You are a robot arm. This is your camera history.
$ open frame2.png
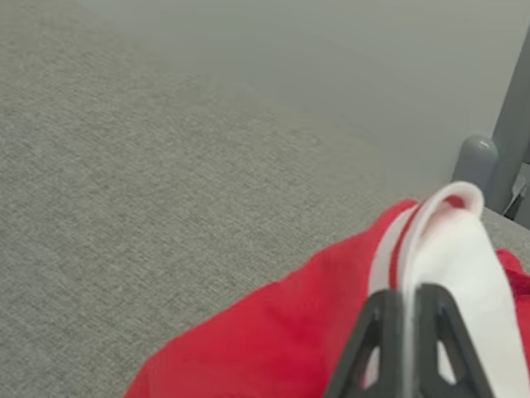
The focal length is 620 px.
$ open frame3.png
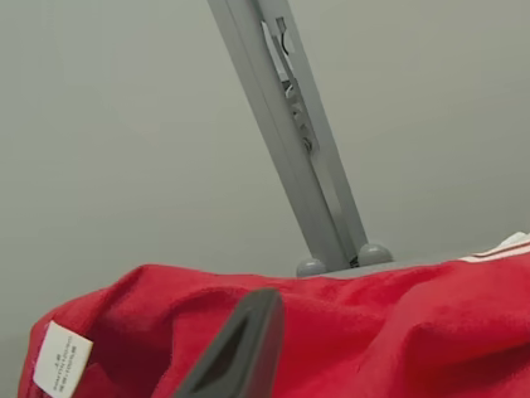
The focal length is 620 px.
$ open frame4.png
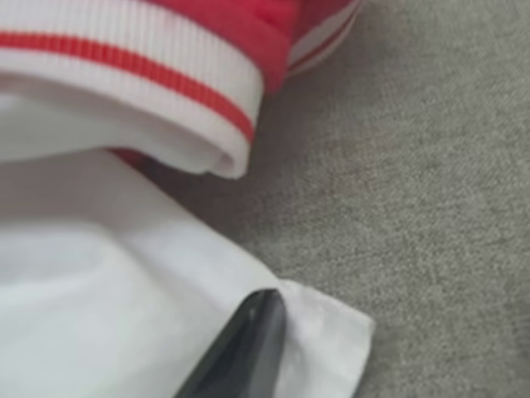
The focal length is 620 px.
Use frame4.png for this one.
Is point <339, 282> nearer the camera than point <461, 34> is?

Yes.

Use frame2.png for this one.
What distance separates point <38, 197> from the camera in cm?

29.0cm.

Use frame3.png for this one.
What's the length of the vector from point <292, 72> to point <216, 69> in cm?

7.8cm.

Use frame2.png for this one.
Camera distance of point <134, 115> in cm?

35.2cm.

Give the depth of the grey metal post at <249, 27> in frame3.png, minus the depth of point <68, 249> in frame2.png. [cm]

35.9cm.

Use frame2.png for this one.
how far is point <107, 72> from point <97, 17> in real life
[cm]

7.7cm.

